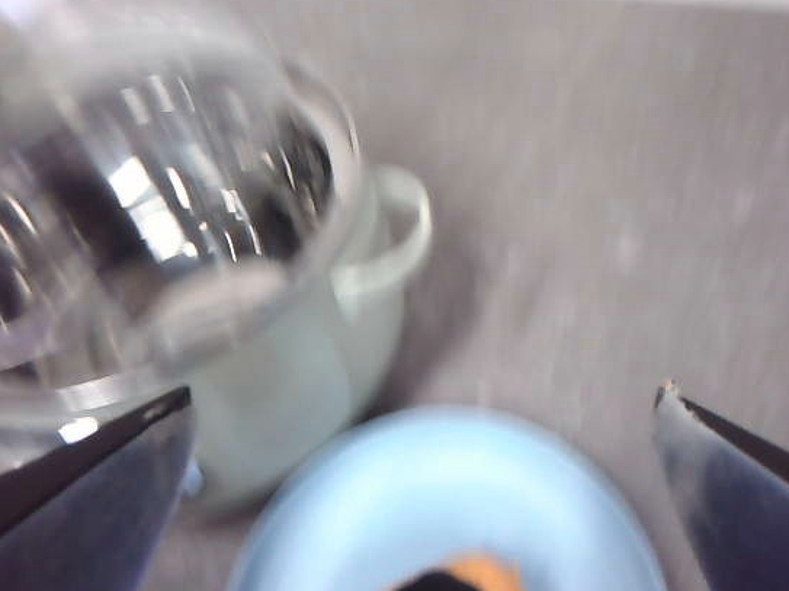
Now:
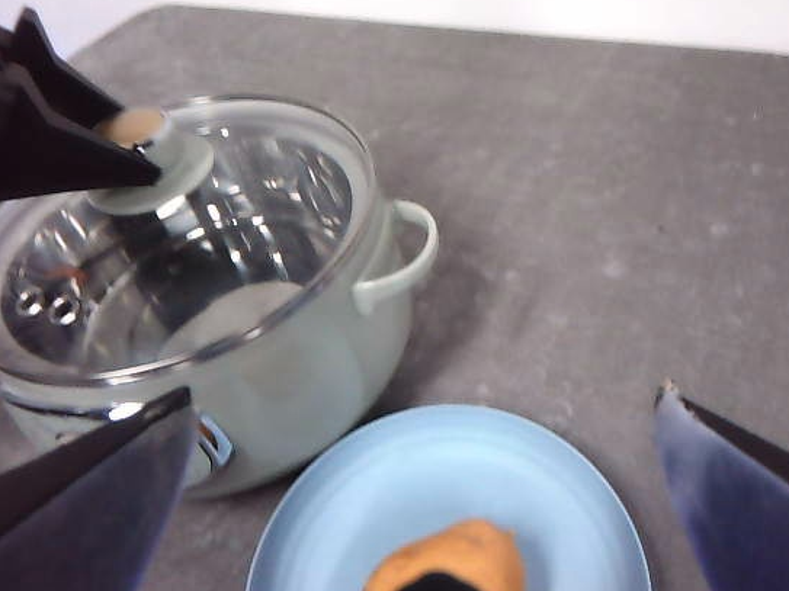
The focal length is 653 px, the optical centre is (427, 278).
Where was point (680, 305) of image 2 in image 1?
[701, 292]
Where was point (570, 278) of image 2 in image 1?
[578, 260]
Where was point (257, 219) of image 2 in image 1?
[229, 194]
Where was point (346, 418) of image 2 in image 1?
[331, 424]
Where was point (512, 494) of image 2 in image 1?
[516, 510]
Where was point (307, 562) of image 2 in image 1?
[289, 589]
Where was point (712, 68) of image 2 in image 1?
[733, 22]
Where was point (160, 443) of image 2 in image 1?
on the gripper
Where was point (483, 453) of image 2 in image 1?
[484, 463]
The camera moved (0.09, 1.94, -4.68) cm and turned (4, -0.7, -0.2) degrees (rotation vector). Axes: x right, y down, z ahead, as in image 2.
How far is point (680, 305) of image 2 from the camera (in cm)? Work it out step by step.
Same point in image 1: (701, 292)
Lens distortion: small
Without the rotation = (701, 292) rotated by (-4, 0.7, 0.2) degrees = (711, 339)
Parallax in y = 339 - 305 = 34 px
Pixels from centre = 339 - 278 = 61 px
Depth = (focal length * move down - pixels from centre * move ahead) / parallax = (653 * 1.94 - 61 * (-4.68)) / 34 = (1266.82 - (-285.48)) / 34 = 1552.3 / 34 = 45.7 cm
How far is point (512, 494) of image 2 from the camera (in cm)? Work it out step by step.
Same point in image 1: (516, 510)
Lens distortion: small
Without the rotation = (516, 510) rotated by (-4, 0.7, 0.2) degrees = (526, 564)
Parallax in y = 564 - 494 = 70 px
Pixels from centre = 564 - 278 = 286 px
Depth = (focal length * move down - pixels from centre * move ahead) / parallax = (653 * 1.94 - 286 * (-4.68)) / 70 = (1266.82 - (-1338.48)) / 70 = 2605.3 / 70 = 37.2 cm
